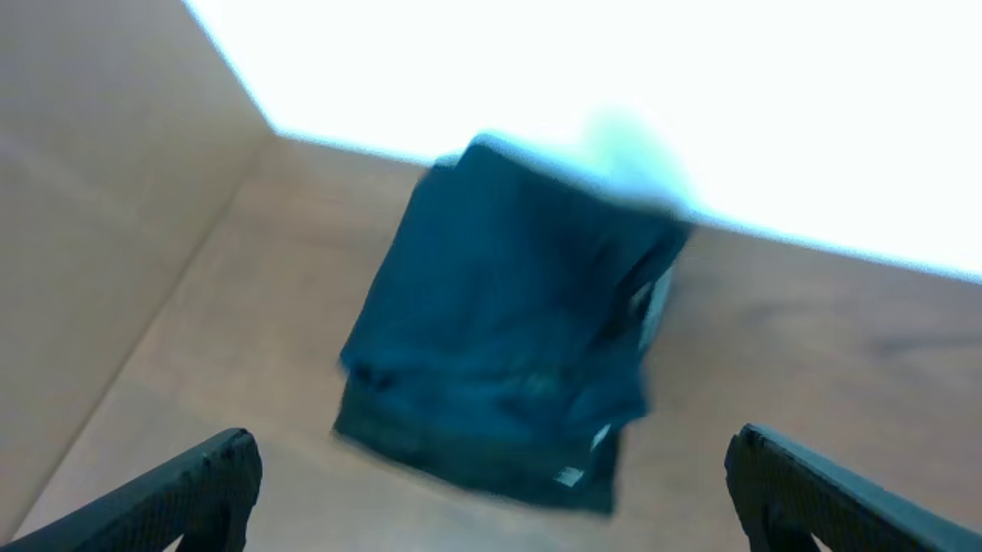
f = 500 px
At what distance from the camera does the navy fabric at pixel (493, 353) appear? 40.4 centimeters
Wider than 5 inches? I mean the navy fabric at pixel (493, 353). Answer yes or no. yes
